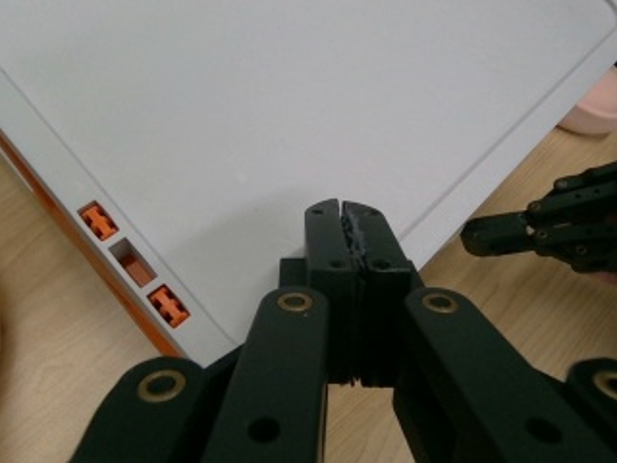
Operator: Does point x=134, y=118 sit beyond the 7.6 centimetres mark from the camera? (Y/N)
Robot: Y
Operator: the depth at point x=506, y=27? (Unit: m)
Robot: 0.170 metres
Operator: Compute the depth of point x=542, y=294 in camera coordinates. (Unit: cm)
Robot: 33.4 centimetres
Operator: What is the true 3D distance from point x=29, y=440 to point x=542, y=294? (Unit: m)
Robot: 0.358 metres
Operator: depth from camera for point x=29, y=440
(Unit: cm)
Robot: 21.5 centimetres
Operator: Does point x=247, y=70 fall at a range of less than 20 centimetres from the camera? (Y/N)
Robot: Y
